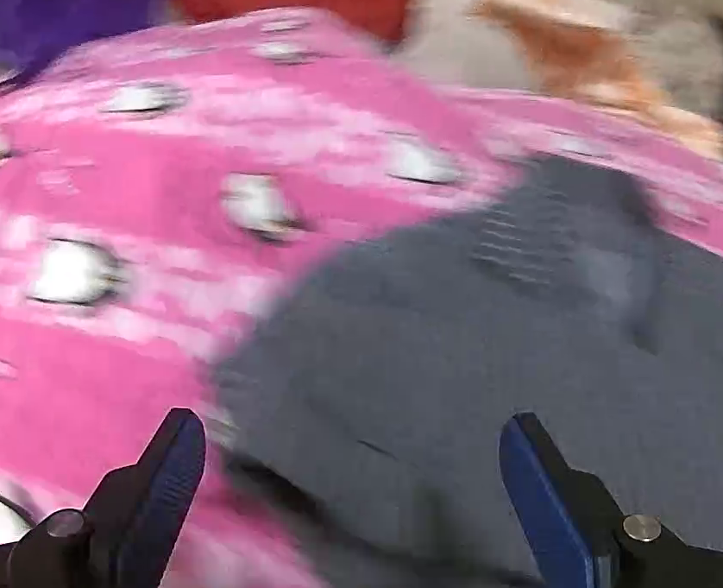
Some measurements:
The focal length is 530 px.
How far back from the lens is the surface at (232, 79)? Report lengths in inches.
13.0 in from the camera.
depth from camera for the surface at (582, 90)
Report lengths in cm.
Looks like 72.4 cm.
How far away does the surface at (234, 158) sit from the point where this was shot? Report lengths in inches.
Close to 11.9 in.
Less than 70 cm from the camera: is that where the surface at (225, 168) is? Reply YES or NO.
YES
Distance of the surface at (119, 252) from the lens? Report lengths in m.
The surface at (119, 252) sits about 0.245 m away.
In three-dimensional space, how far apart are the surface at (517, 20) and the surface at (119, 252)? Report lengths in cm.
approx 69.1 cm
